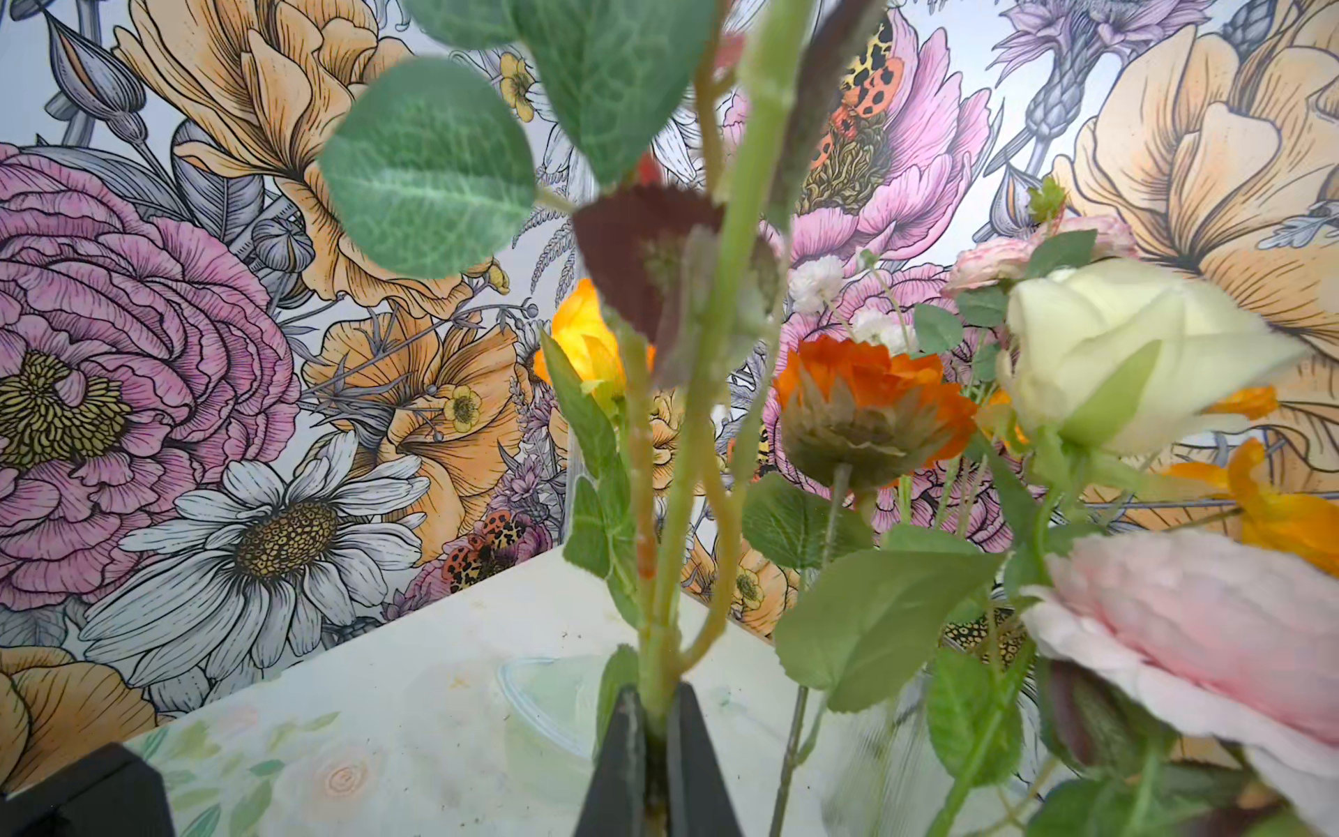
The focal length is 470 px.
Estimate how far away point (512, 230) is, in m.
0.095
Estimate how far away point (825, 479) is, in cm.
22.3
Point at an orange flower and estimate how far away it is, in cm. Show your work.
Location: (872, 411)
Endpoints: (859, 489), (886, 348)
Apparent size = sqrt((886 - 859)**2 + (489 - 348)**2) = 144 px
True size ~ 6.0 cm
Distance from the camera = focal length * true size / apparent size = 470 * 6.0 / 144 = 19.6 cm
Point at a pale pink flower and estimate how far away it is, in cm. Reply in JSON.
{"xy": [1192, 617], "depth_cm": 10.9}
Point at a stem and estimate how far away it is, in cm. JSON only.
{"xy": [987, 734], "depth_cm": 16.3}
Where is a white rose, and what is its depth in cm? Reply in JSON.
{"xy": [1090, 315], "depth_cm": 16.0}
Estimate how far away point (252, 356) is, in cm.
48.3
